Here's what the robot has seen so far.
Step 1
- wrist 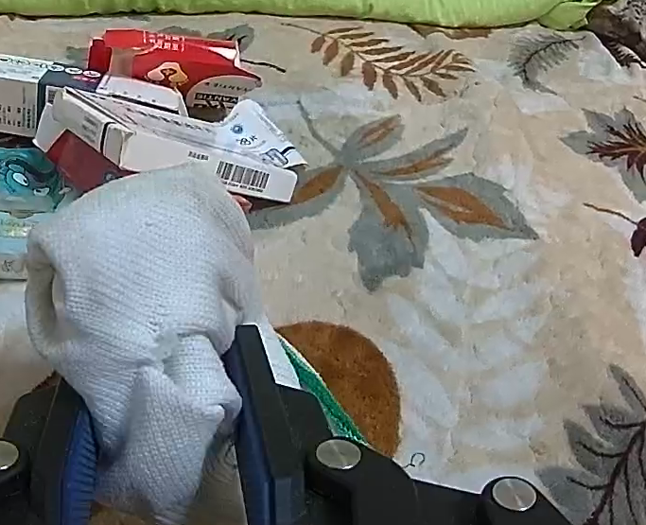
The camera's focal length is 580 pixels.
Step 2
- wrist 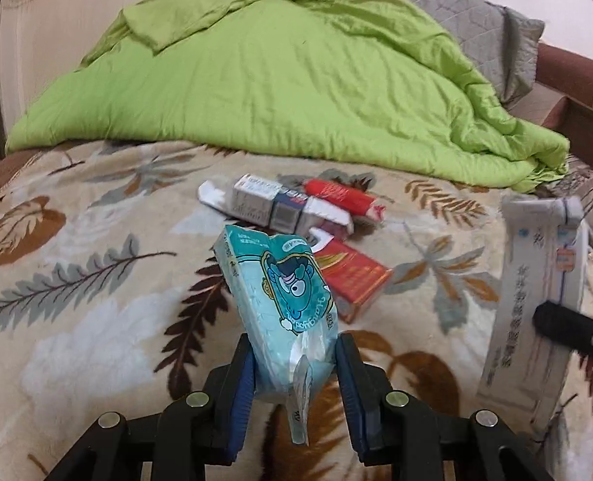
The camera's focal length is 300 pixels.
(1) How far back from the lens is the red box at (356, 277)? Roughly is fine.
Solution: Close to 23 cm.
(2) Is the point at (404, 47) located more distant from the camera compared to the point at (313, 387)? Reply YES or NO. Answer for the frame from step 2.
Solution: YES
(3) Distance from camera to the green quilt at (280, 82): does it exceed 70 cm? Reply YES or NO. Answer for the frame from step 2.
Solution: NO
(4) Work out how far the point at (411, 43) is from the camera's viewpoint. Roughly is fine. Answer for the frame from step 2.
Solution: Roughly 58 cm.
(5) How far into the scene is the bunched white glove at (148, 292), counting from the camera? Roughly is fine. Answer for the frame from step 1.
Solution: 9 cm or so.
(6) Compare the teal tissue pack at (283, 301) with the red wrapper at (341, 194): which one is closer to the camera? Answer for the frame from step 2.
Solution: I'd say the teal tissue pack.
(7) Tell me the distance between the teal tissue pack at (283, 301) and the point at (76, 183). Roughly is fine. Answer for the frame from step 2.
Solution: Around 36 cm, point to point.
